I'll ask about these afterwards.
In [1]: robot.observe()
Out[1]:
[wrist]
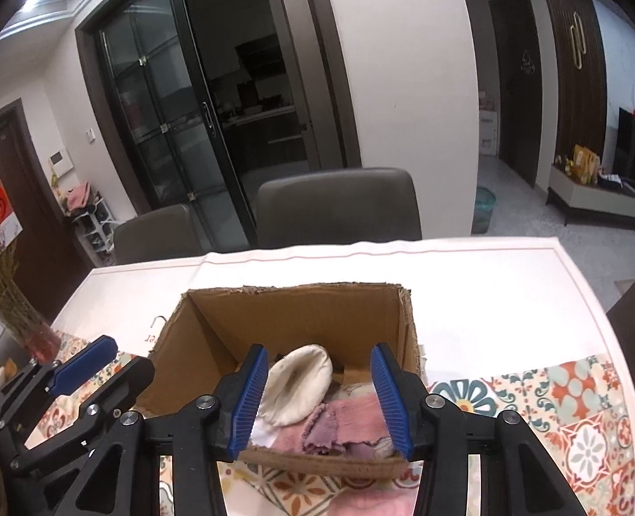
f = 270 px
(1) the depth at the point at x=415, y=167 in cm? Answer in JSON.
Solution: {"value_cm": 120}
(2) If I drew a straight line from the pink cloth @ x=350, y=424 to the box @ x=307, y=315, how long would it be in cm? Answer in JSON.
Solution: {"value_cm": 12}
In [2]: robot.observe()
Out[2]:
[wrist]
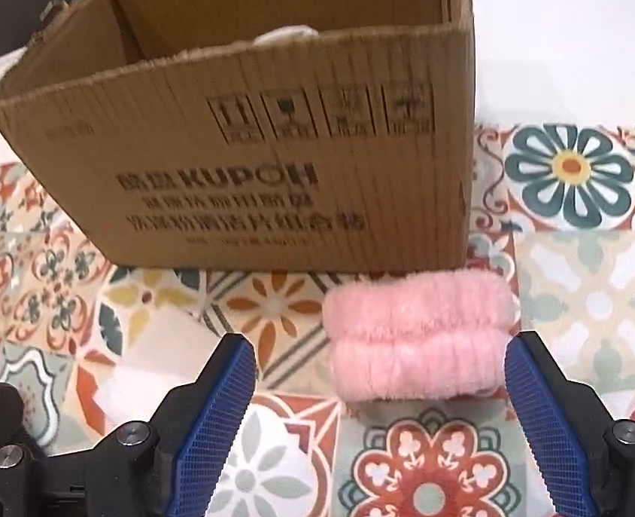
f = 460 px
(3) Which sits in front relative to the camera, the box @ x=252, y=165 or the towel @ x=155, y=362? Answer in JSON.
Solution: {"value": "box"}
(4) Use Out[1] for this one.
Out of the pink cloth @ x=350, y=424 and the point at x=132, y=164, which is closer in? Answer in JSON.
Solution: {"value": "pink cloth @ x=350, y=424"}
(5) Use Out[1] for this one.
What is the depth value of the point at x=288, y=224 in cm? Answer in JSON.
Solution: {"value_cm": 62}
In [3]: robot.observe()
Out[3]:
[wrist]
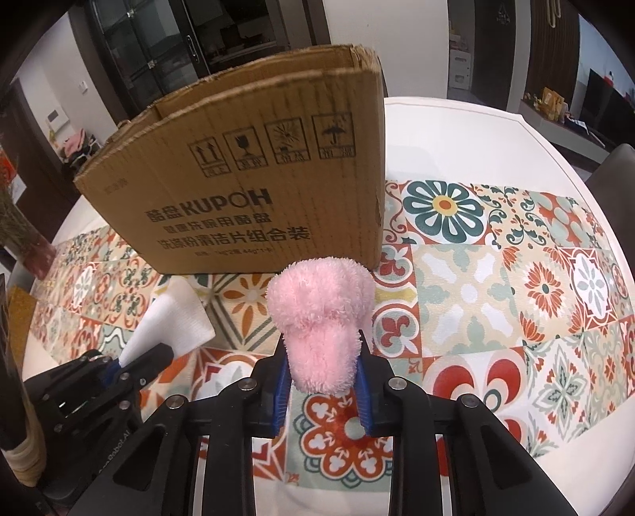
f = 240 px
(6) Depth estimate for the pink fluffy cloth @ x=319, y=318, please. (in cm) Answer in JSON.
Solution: {"value_cm": 9}
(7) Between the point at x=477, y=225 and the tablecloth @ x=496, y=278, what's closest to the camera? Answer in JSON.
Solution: {"value": "tablecloth @ x=496, y=278"}
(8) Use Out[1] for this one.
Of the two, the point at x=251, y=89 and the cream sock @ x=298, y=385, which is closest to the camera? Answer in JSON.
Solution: {"value": "cream sock @ x=298, y=385"}
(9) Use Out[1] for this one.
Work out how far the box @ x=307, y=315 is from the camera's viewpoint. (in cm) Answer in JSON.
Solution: {"value_cm": 26}
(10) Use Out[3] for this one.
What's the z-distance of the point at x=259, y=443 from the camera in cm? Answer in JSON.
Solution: {"value_cm": 14}
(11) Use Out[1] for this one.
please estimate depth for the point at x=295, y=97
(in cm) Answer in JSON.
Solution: {"value_cm": 130}
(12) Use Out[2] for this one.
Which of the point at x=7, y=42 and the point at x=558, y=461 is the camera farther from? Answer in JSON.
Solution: {"value": "point at x=7, y=42"}
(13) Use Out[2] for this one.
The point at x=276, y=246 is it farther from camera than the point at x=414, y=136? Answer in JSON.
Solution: {"value": true}
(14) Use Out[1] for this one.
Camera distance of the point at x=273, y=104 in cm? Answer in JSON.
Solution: {"value_cm": 307}
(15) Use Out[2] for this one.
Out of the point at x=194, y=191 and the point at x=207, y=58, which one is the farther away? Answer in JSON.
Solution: {"value": "point at x=194, y=191"}
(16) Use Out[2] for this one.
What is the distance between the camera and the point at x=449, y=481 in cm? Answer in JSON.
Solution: {"value_cm": 19}
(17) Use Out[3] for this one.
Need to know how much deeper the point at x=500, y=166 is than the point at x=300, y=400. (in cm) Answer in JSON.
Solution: {"value_cm": 9}
